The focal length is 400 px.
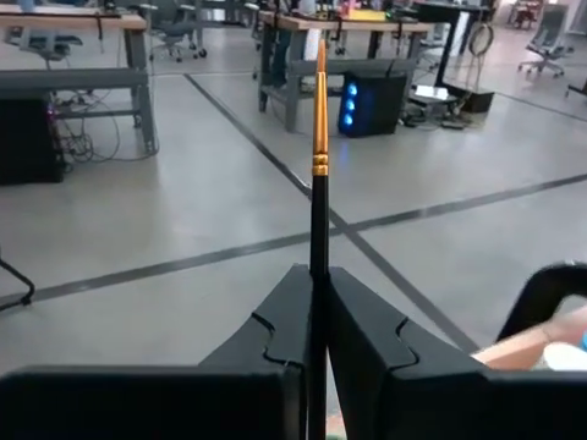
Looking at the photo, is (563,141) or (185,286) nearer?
(185,286)

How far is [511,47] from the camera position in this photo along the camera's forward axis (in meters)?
5.370

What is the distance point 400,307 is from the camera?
1.573 m

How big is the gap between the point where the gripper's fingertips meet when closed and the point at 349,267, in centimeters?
169.2

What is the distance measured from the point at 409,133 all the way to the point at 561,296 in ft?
10.454

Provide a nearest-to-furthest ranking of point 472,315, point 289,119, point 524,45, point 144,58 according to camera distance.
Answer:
point 472,315 → point 144,58 → point 289,119 → point 524,45

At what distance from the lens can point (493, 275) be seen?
5.922 ft

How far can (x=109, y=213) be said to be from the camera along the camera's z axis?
6.535 ft

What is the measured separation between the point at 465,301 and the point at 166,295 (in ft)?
3.941

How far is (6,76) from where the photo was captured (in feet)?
6.480

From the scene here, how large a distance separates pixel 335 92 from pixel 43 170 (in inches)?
85.12

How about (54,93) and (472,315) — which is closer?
(472,315)

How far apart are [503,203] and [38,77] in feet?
8.921

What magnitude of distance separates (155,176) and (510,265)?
196.7 cm

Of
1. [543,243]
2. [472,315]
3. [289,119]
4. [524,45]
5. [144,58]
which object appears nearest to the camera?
[472,315]

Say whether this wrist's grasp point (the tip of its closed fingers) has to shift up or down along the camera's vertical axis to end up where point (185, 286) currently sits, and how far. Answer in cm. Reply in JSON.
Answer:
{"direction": "down", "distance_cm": 24.7}

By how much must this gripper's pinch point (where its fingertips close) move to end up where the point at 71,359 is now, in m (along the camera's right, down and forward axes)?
(-0.718, 0.428, 1.124)

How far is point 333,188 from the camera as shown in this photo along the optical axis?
2.415m

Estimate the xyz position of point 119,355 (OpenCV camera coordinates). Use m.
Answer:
(-0.569, 0.440, 1.265)

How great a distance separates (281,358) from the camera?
6.0 cm

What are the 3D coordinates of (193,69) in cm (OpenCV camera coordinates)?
(-120.3, -181.8, 473.4)

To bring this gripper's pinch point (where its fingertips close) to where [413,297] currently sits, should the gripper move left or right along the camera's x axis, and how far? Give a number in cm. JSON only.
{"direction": "right", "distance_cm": 48.4}

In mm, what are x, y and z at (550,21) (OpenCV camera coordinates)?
(3102, -2399, 4848)

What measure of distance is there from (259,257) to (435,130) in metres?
2.377

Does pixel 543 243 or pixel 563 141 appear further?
pixel 563 141

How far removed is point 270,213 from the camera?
2118mm

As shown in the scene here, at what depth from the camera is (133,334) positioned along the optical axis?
134.4 centimetres
